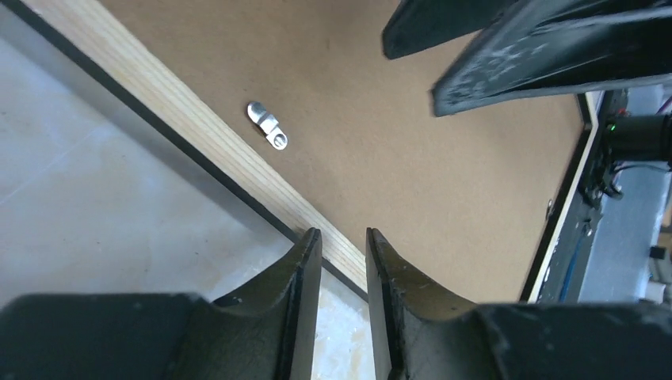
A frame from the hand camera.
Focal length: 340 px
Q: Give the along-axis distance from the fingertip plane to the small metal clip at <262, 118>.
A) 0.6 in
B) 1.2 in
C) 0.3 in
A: B
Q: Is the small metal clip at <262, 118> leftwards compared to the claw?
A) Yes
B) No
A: A
